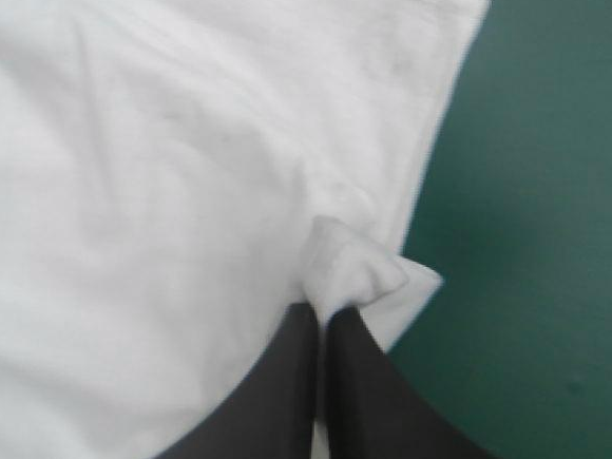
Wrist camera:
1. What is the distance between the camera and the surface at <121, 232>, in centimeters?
Its depth is about 19.5 centimeters.
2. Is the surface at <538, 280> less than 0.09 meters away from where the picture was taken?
No.
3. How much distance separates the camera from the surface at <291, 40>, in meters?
Looks like 0.177 meters.
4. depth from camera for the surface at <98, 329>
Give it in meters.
0.199 meters, roughly.
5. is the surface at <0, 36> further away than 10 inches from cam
No.
